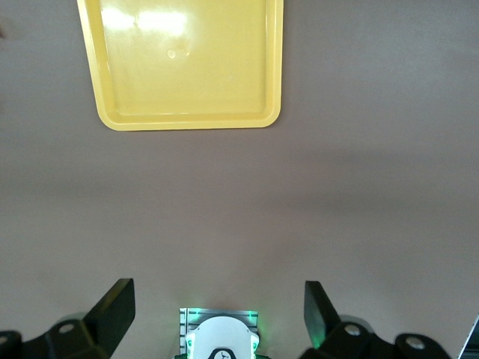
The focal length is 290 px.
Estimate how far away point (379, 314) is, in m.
0.74
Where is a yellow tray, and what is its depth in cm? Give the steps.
Location: (183, 63)
Edge pixels: (89, 65), (281, 65)
Size in the image = 281 − 89 = 192 px
Actual size ≈ 33.3 cm
Distance from the camera = focal length × actual size / size in the image = 290 × 33.3 / 192 = 50.3 cm
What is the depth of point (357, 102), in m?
0.56
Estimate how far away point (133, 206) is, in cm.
62.2
